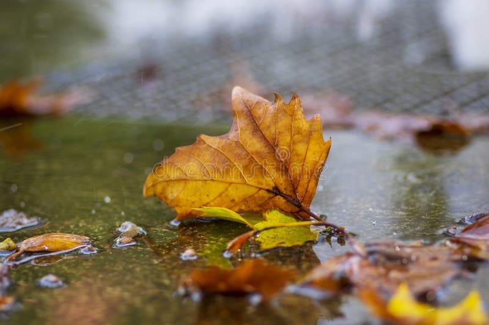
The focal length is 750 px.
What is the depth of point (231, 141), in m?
0.400
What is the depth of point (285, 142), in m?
0.396
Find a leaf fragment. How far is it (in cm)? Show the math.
Pixel: (247, 162)
Opposite edges: (145, 195), (330, 140)
Size in the image = √((330 - 145)² + (195 - 140)²) = 193 px
True size ≈ 10.3 cm
Distance from the camera = focal length · true size / size in the image = 750 · 10.3 / 193 = 40.0 cm
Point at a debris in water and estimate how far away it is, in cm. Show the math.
Pixel: (47, 246)
Opposite edges: (7, 259), (89, 238)
Size in the image = √((89 - 7)² + (259 - 238)²) = 85 px
True size ≈ 4.3 cm
Distance from the camera = focal length · true size / size in the image = 750 · 4.3 / 85 = 37.9 cm
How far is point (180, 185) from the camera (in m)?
0.401
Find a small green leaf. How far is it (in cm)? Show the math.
Pixel: (222, 214)
Opposite edges: (192, 209), (254, 227)
Size in the image = √((254 - 192)² + (227 - 209)²) = 65 px
True size ≈ 3.3 cm
Distance from the camera = focal length · true size / size in the image = 750 · 3.3 / 65 = 38.1 cm
